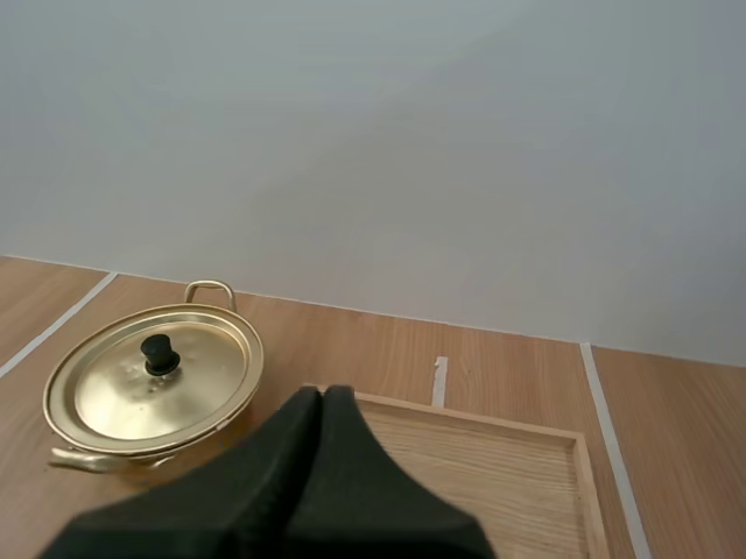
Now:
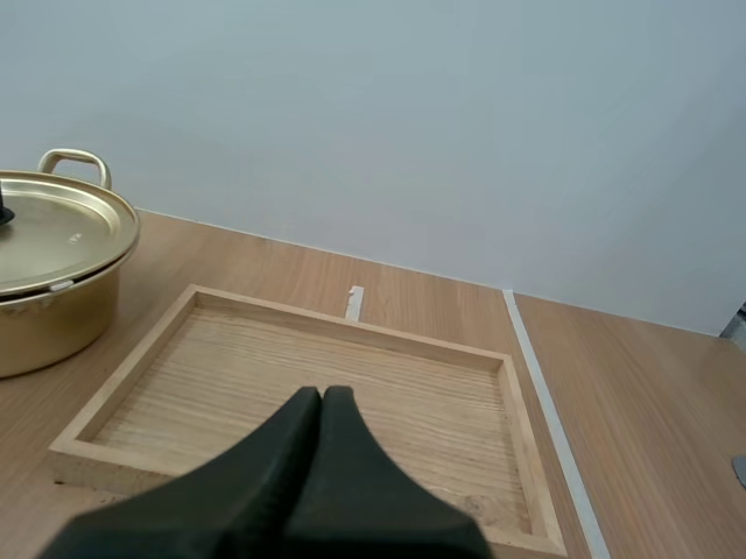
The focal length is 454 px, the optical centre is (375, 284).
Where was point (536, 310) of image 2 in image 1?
[615, 365]
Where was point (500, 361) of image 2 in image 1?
[573, 440]
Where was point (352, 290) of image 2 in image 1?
[437, 362]
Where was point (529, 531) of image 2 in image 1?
out of view
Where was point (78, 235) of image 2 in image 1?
[223, 367]
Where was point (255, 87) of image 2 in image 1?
[339, 197]
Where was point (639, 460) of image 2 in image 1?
[715, 539]
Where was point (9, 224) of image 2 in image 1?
[179, 367]
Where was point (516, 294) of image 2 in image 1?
[594, 347]
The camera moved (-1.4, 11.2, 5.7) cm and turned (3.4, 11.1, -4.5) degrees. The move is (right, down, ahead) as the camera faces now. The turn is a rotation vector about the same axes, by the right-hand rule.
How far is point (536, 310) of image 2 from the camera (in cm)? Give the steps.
Match in image 1: (615, 365)
Lens distortion: small
With the camera's turn undone = (615, 365) rotated by (-3.4, -11.1, 4.5) degrees = (507, 400)
Disparity in y = 400 - 310 = 90 px
Pixels from centre = 400 - 284 = 116 px
Depth = (focal length * move down - pixels from centre * move ahead) / disparity = (454 * 11.2 - 116 * 5.7) / 90 = (5084.8 - 661.2) / 90 = 4423.6 / 90 = 49.2 cm
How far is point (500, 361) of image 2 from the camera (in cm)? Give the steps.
Match in image 1: (573, 440)
Lens distortion: small
With the camera's turn undone = (573, 440) rotated by (-3.4, -11.1, 4.5) degrees = (466, 472)
Disparity in y = 472 - 361 = 111 px
Pixels from centre = 472 - 284 = 188 px
Depth = (focal length * move down - pixels from centre * move ahead) / disparity = (454 * 11.2 - 188 * 5.7) / 111 = (5084.8 - 1071.6) / 111 = 4013.2 / 111 = 36.2 cm
